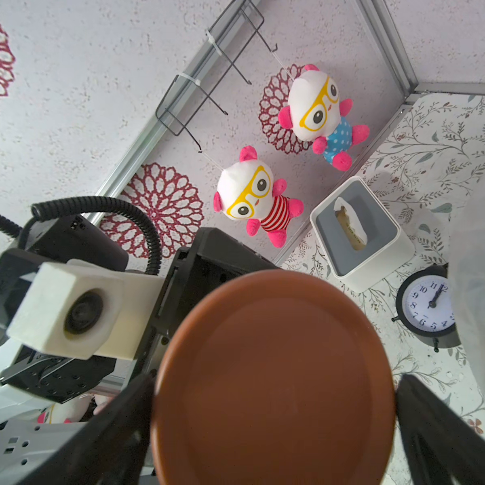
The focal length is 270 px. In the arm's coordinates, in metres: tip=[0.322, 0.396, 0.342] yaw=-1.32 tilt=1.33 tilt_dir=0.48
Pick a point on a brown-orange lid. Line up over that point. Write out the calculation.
Brown-orange lid: at (273, 378)
Going straight down, the gripper lands at: (278, 392)
Offset right in the picture ≈ 0.009 m
Offset up in the picture ≈ -0.001 m
Picture right, in the arm's axes = (cos(yaw), sin(yaw)) = (cos(-1.32), sin(-1.32)) = (0.248, -0.969)
Picture up, in the arm's axes = (-sin(yaw), cos(yaw)) = (0.969, 0.248)
Move = offset right × picture right + offset up × picture up = 0.009 × (0.248, -0.969) + (-0.001) × (0.969, 0.248) = (0.001, -0.009) m
Target = tip + move = (0.322, 0.396) + (0.001, -0.009) = (0.323, 0.387) m
Distance to move = √(0.001² + (-0.009)²) = 0.009 m
Lined up to begin with (within 0.02 m)? 0.009 < 0.02, so yes
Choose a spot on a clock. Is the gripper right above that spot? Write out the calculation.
Clock: at (431, 304)
Going straight down, the gripper lands at: (278, 392)
Offset right in the picture ≈ 0.011 m
Offset up in the picture ≈ 0.160 m
Picture right, in the arm's axes = (cos(yaw), sin(yaw)) = (cos(-1.32), sin(-1.32)) = (0.248, -0.969)
Picture up, in the arm's axes = (-sin(yaw), cos(yaw)) = (0.969, 0.248)
Move = offset right × picture right + offset up × picture up = 0.011 × (0.248, -0.969) + 0.160 × (0.969, 0.248) = (0.158, 0.029) m
Target = tip + move = (0.322, 0.396) + (0.158, 0.029) = (0.480, 0.425) m
Distance to move = √(0.158² + 0.029²) = 0.161 m
Lined up (within 0.02 m)? 0.161 ≥ 0.02, so no
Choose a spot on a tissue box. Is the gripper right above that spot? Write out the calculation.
Tissue box: at (361, 235)
Going straight down, the gripper lands at: (278, 392)
Offset right in the picture ≈ -0.043 m, after correcting for the viewing angle (in raw pixels, the point is right of the landing spot)
Offset up in the picture ≈ 0.293 m
Picture right, in the arm's axes = (cos(yaw), sin(yaw)) = (cos(-1.32), sin(-1.32)) = (0.248, -0.969)
Picture up, in the arm's axes = (-sin(yaw), cos(yaw)) = (0.969, 0.248)
Move = offset right × picture right + offset up × picture up = -0.043 × (0.248, -0.969) + 0.293 × (0.969, 0.248) = (0.273, 0.114) m
Target = tip + move = (0.322, 0.396) + (0.273, 0.114) = (0.595, 0.510) m
Distance to move = √(0.273² + 0.114²) = 0.296 m
Lined up (within 0.02 m)? 0.296 ≥ 0.02, so no
